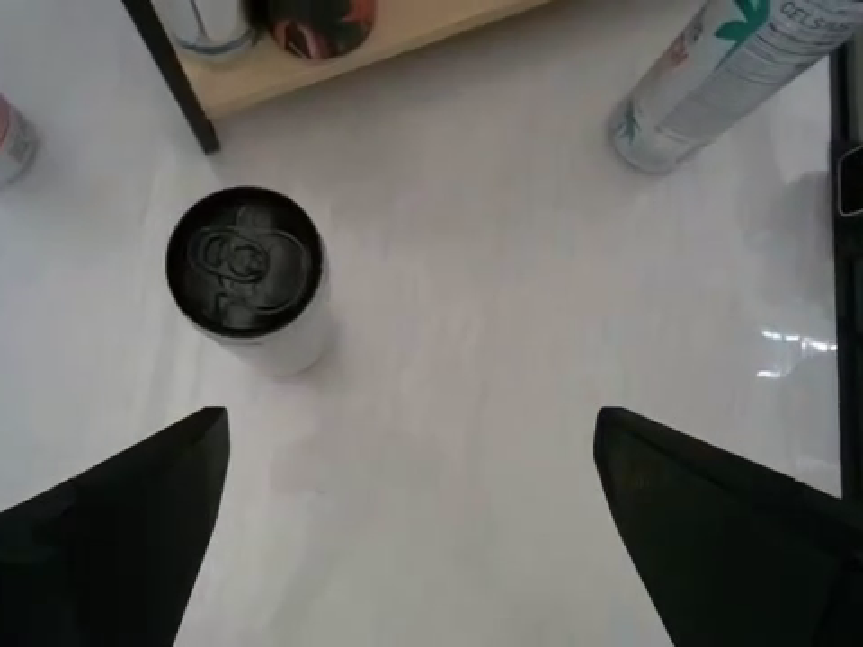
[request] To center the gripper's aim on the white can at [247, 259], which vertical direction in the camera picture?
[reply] up
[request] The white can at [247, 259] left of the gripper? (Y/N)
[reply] Y.
